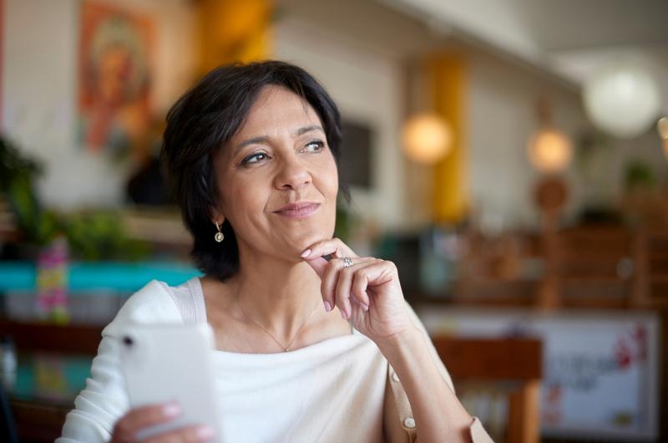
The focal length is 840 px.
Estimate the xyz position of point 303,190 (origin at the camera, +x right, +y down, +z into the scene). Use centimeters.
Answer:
(-5, -6, 150)

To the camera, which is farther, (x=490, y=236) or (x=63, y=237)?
(x=490, y=236)

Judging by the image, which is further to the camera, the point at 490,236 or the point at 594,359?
the point at 490,236

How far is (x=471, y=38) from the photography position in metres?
9.40

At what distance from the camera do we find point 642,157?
51.1 ft

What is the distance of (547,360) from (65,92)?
441cm

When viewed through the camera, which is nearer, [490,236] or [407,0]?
[490,236]

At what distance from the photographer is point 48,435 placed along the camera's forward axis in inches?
83.7

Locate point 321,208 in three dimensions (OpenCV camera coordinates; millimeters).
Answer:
(-24, -24, 1522)

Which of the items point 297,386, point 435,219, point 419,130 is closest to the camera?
point 297,386

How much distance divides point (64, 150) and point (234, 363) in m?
5.85

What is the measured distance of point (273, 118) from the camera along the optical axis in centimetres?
154

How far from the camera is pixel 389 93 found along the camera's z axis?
39.4ft

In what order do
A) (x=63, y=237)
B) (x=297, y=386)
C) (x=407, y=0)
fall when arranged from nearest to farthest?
(x=297, y=386) < (x=63, y=237) < (x=407, y=0)

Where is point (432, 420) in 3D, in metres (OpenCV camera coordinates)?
(0.16, 0.32, 1.37)

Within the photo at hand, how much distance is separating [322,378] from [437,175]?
10521 millimetres

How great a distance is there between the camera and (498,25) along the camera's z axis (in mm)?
9328

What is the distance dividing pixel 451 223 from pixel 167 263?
6.08 meters

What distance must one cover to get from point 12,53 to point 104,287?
2.76 m

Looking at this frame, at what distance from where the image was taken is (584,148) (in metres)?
15.9

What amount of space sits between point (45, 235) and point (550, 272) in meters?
3.23

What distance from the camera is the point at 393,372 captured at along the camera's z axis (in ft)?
4.93

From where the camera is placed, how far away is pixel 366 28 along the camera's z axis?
10102mm
